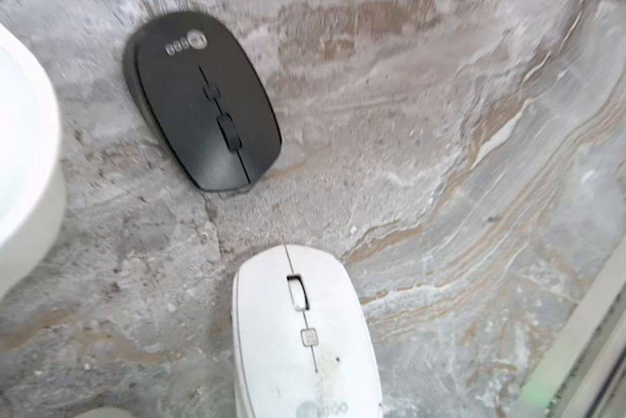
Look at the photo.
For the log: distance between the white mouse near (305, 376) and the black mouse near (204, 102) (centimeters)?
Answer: approximately 12.0 centimetres
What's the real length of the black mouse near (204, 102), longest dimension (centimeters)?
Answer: approximately 8.9 centimetres
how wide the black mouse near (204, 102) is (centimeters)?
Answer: approximately 5.7 centimetres
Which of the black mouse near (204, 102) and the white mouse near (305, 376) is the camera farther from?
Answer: the black mouse
